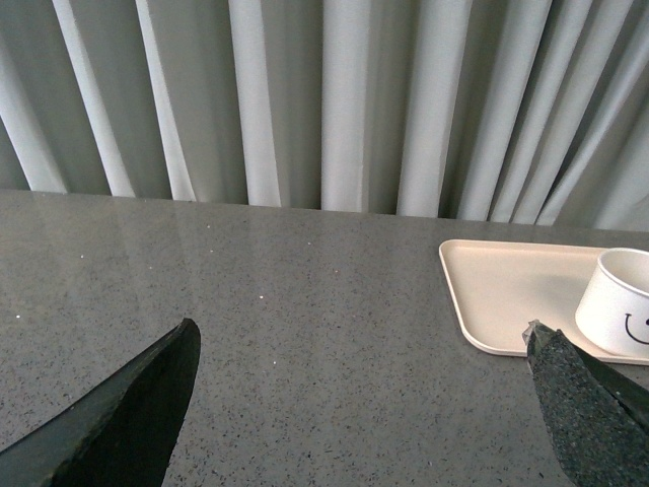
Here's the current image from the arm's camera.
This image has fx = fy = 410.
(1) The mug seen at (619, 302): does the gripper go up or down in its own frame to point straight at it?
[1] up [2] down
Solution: [2]
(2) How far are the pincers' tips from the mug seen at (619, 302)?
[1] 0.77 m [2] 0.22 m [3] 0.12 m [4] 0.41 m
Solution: [4]
